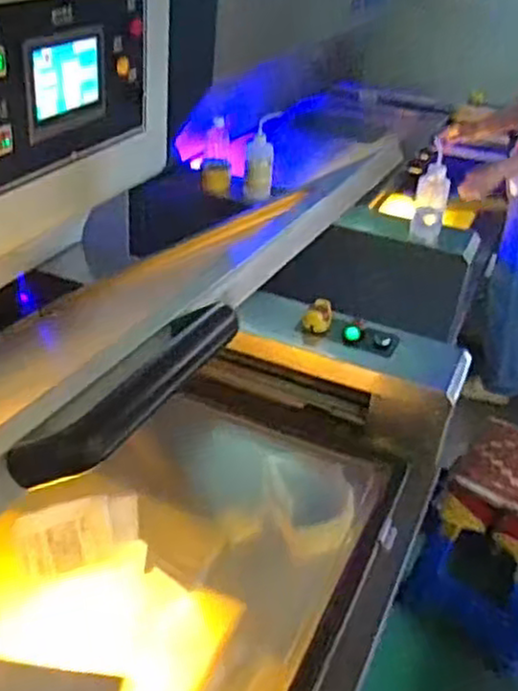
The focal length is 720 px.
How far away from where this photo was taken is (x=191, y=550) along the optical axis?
121.2 cm

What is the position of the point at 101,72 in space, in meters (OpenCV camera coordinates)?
(-0.246, -0.429, 1.101)

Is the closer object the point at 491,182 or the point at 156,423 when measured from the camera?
the point at 156,423

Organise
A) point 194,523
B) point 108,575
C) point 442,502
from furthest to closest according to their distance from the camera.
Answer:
point 442,502 → point 194,523 → point 108,575

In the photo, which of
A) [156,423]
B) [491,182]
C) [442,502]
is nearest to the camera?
[156,423]

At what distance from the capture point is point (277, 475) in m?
1.285

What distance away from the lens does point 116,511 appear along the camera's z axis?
1.210 metres

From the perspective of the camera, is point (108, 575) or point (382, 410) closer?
point (108, 575)

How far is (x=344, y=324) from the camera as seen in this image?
1329 mm

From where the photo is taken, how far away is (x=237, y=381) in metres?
1.443

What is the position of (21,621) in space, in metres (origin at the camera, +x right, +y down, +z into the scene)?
(-0.336, 0.391, 1.003)

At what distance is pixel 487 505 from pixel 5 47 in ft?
4.912

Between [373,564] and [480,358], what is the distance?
69.50 inches

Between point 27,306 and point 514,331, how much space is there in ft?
5.555

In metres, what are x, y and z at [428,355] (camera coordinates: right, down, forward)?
(0.306, 0.018, 1.326)

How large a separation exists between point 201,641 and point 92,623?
163 mm

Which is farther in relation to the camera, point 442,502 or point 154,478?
point 442,502

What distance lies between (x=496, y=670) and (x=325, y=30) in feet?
6.683

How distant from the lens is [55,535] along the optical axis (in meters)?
1.155

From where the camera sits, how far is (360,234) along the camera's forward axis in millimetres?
1905

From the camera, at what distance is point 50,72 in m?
0.987

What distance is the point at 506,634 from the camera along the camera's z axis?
1.982 m

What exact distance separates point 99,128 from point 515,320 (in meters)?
1.771
